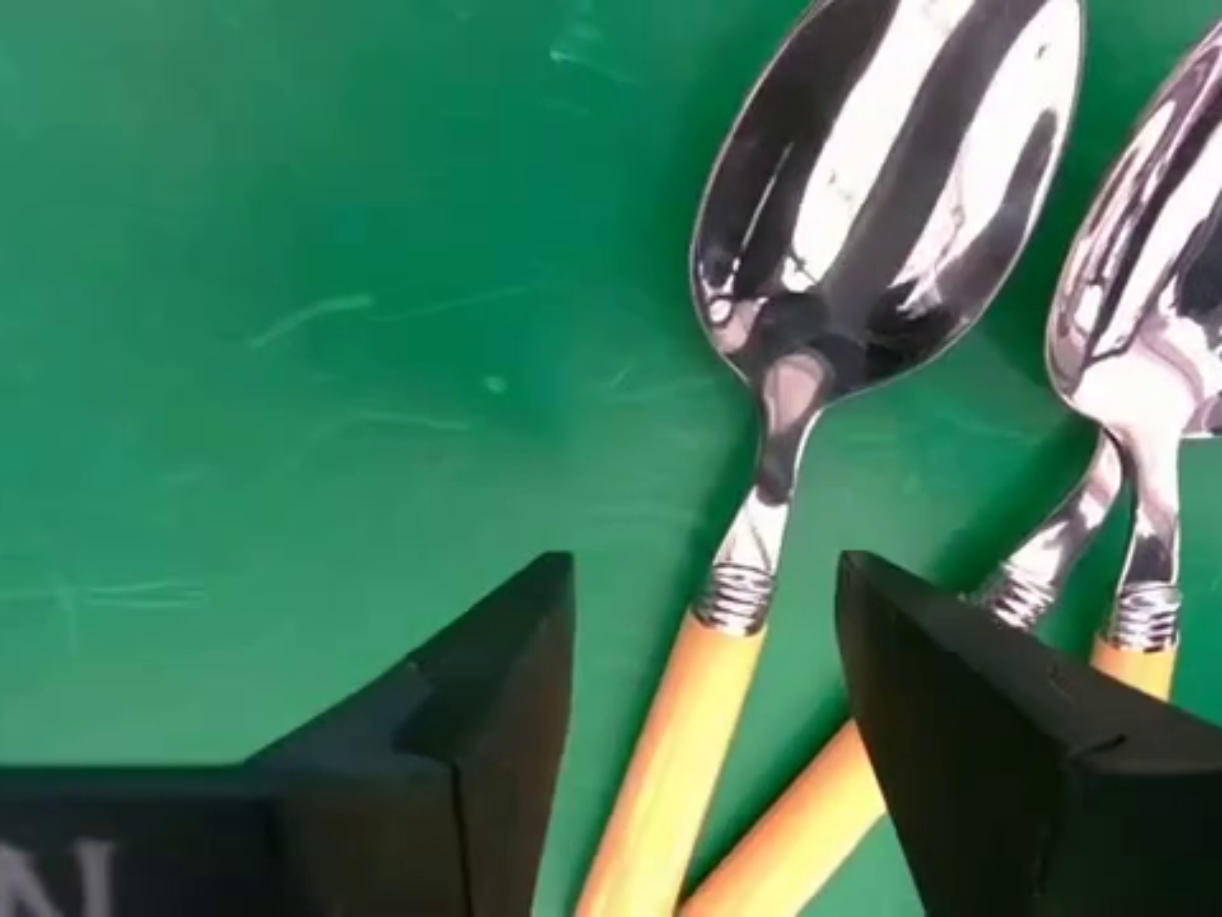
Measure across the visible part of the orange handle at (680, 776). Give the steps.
Actual span ≈ 1.5 cm
Endpoints: (632, 760), (712, 787)
Apparent span = √((712 - 632)² + (787 - 760)²) = 84 px
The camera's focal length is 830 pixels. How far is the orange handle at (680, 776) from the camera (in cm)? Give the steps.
Distance = focal length · actual span / apparent span = 830 · 1.5 / 84 = 14.8 cm
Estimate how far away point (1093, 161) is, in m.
0.116
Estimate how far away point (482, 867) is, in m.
0.063
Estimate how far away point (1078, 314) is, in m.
0.111
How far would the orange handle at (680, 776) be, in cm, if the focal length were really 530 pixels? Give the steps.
Distance = focal length · actual span / apparent span = 530 · 1.5 / 84 = 9.5 cm
